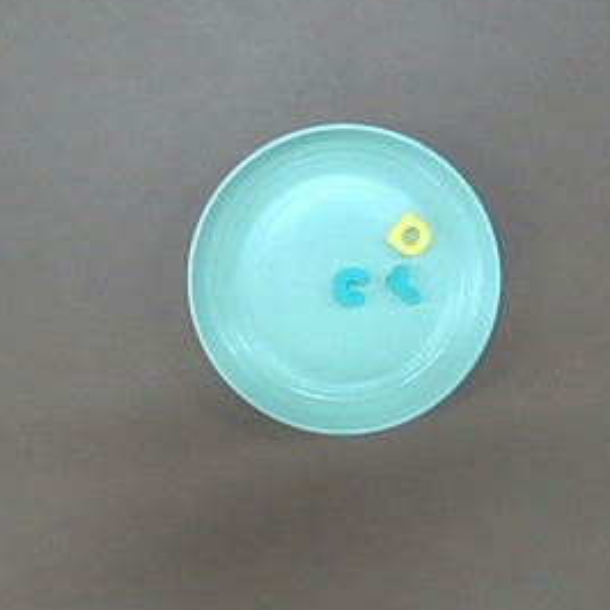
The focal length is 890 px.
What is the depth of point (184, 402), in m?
0.597
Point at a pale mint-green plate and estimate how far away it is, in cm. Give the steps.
Pixel: (324, 349)
Edges: (189, 279), (498, 279)
Size in the image = 498 - 189 = 309 px
Physical size ≈ 19.6 cm
Distance = focal length · physical size / size in the image = 890 · 19.6 / 309 = 56.5 cm
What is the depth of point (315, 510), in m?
0.609
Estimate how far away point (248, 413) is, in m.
0.598
